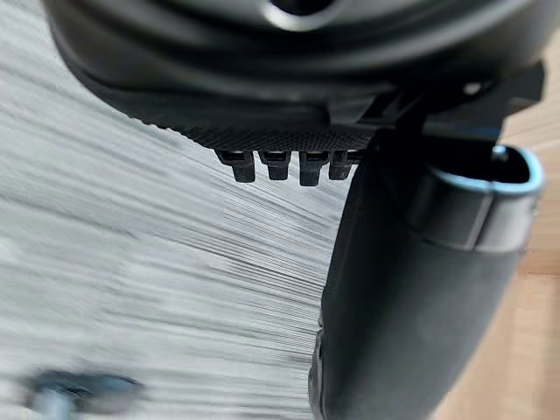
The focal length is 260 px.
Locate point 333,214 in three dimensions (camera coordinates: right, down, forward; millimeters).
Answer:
(122, -24, 761)

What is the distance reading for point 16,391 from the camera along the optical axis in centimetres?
41.4

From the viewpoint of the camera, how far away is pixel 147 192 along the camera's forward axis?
0.53 meters

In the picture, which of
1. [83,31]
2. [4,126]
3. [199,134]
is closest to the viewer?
[83,31]

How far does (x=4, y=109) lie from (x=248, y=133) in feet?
2.01

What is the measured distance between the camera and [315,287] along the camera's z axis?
2.351 feet

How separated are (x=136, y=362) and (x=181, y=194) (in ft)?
1.11

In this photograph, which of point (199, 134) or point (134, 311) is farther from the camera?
point (134, 311)

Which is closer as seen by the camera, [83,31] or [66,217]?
[83,31]

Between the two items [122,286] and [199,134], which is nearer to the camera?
[199,134]

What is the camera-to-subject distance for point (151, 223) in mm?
527

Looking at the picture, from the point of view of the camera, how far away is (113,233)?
0.49 meters

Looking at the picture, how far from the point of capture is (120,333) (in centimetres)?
49.3

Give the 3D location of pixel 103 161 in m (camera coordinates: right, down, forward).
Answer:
(-0.353, -0.115, 0.493)

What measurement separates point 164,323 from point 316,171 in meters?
0.53

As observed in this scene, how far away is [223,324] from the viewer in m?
0.59

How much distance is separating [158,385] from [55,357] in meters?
0.18

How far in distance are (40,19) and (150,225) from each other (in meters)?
0.41

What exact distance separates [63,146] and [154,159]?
0.473ft

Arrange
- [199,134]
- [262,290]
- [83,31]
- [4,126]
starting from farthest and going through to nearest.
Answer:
[262,290], [4,126], [199,134], [83,31]

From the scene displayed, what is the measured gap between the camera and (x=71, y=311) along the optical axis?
1.507 ft

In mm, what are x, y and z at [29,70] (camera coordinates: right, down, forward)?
(-454, -264, 442)

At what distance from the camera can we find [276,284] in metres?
0.66
